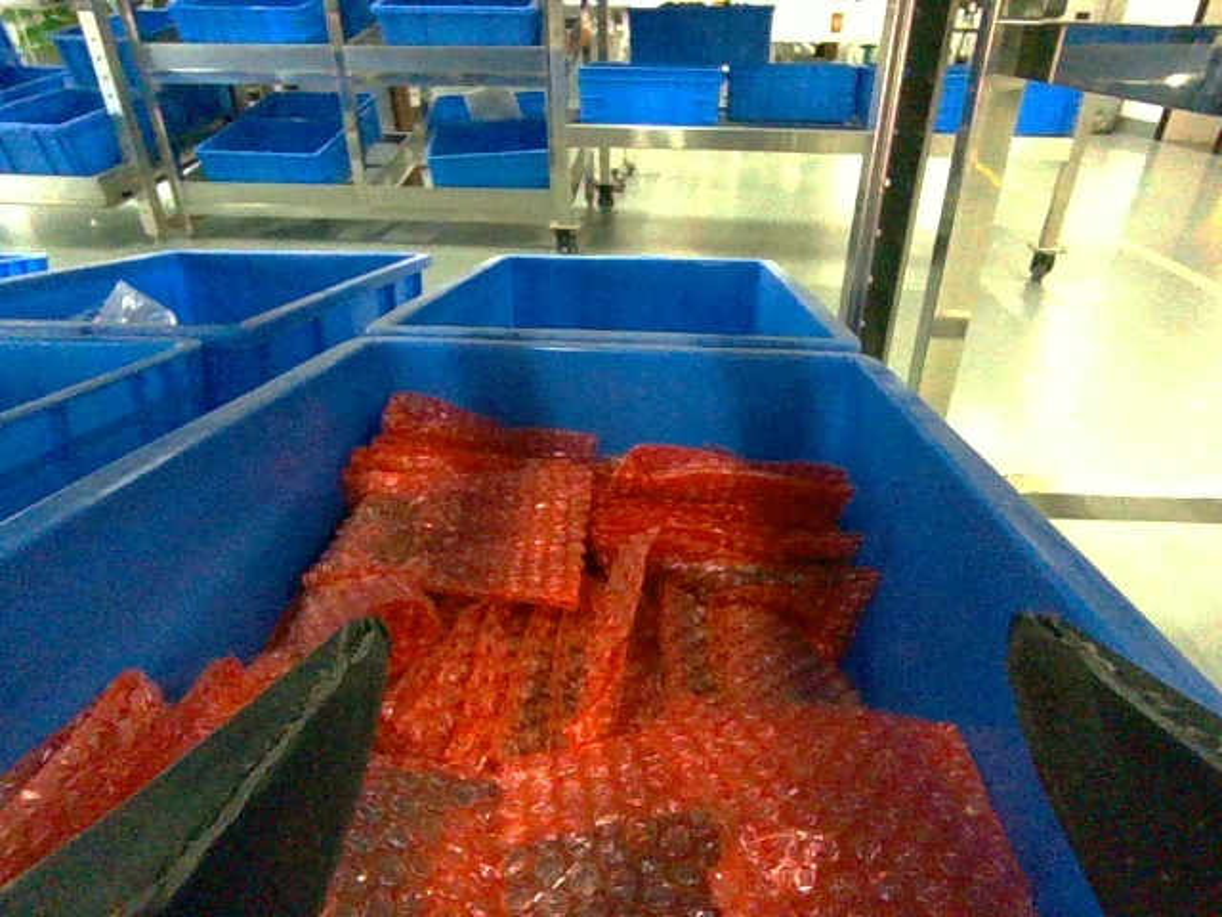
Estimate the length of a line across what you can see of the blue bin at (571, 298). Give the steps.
Real size ≈ 34.3 cm
Opposite edges: (429, 294), (822, 306)
Apparent size = √((822 − 429)² + (306 − 294)²) = 393 px
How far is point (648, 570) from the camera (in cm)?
40.5
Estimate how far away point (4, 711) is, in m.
0.227
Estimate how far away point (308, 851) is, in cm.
7.9
